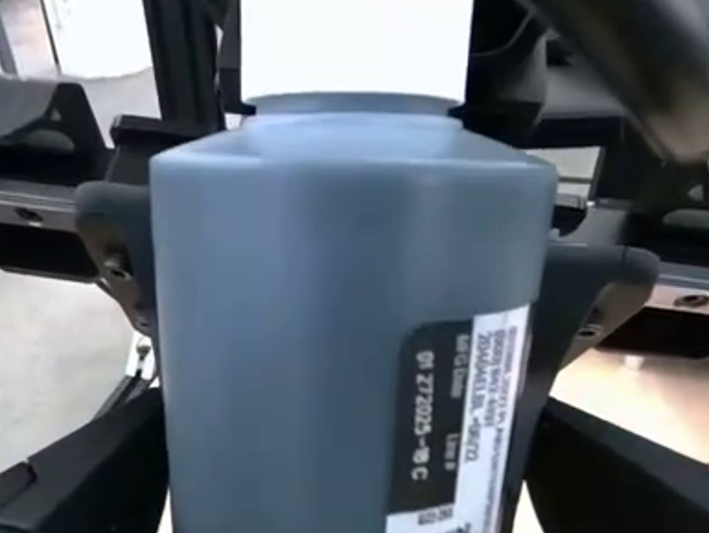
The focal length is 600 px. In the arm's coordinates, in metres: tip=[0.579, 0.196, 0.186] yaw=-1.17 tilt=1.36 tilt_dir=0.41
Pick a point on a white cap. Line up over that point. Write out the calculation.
White cap: pixel (341, 34)
Where the gripper would land: (349, 414)
Offset right in the image ~ -0.001 m
Offset up in the image ~ -0.004 m
Image right, in the arm's axes = (cos(yaw), sin(yaw)) = (cos(-1.17), sin(-1.17)) = (0.390, -0.921)
Image up, in the arm's axes = (-sin(yaw), cos(yaw)) = (0.921, 0.390)
Move = offset right * image right + offset up * image up = -0.001 * (0.390, -0.921) + (-0.004) * (0.921, 0.390) = (-0.004, -0.001) m
Goal = tip + move = (0.579, 0.196) + (-0.004, -0.001) = (0.575, 0.195) m
Length of the move = sqrt((-0.004)**2 + (-0.001)**2) = 0.004 m
Lined up to begin with (within 0.02 m)? 0.004 < 0.02, so yes
